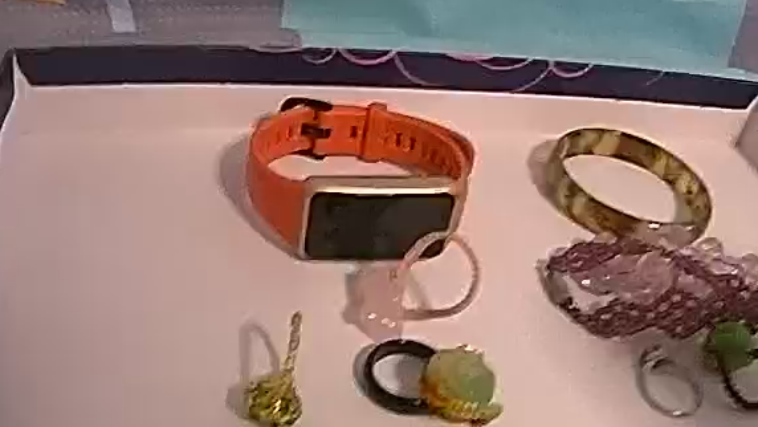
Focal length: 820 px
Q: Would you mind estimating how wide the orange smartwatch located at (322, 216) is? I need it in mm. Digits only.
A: 60
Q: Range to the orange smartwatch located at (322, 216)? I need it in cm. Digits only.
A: 21.6
